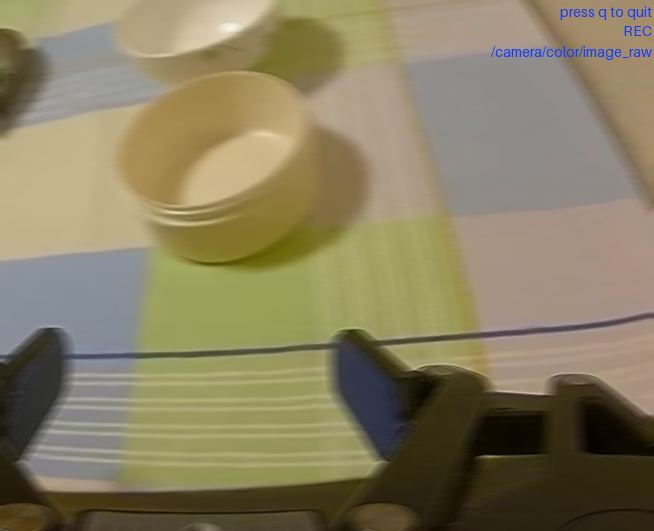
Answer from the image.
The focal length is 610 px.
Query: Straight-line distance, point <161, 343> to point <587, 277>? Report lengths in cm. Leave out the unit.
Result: 23.1
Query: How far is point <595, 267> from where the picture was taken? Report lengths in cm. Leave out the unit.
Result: 31.1
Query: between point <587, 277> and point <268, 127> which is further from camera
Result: point <268, 127>
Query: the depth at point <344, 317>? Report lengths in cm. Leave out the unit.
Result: 31.7
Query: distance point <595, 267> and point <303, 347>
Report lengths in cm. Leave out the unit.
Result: 16.1
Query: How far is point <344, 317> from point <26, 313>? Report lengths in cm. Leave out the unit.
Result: 19.5
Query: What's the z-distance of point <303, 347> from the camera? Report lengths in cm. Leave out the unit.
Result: 31.1
